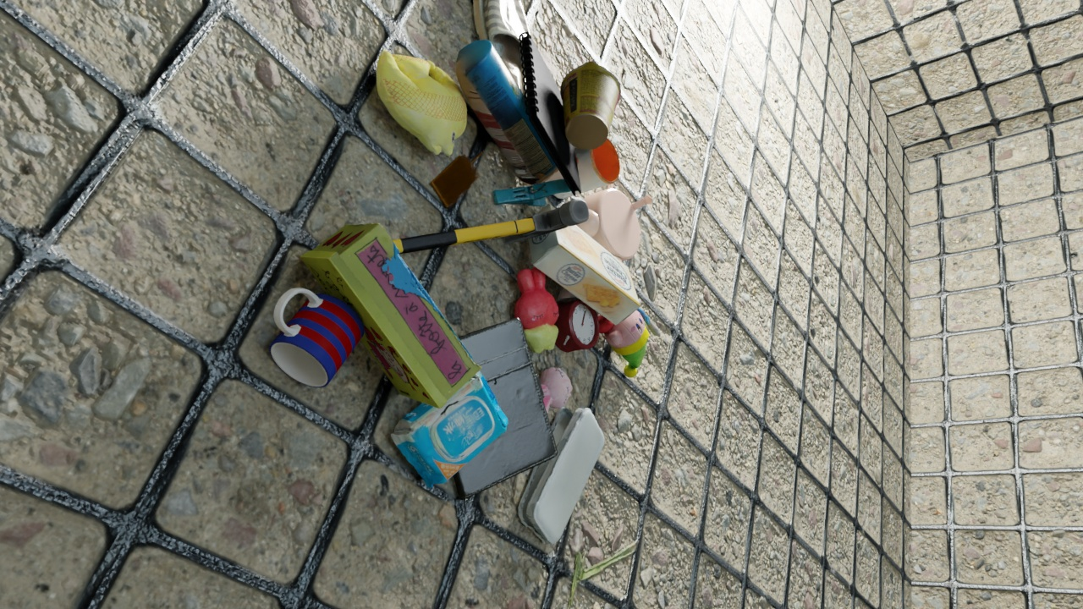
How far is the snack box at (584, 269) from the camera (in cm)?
125.9
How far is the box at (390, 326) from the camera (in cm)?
91.6
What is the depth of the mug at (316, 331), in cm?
85.6
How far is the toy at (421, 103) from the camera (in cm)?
108.0
